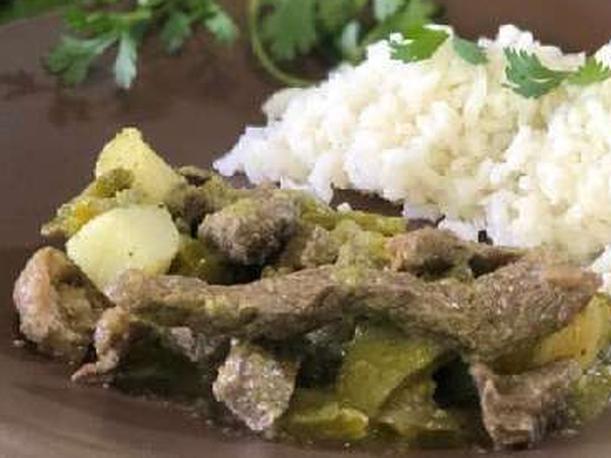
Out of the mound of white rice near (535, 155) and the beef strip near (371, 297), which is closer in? The beef strip
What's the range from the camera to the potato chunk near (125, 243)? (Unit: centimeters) 50.0 cm
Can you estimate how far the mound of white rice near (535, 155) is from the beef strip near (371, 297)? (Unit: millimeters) 87 mm
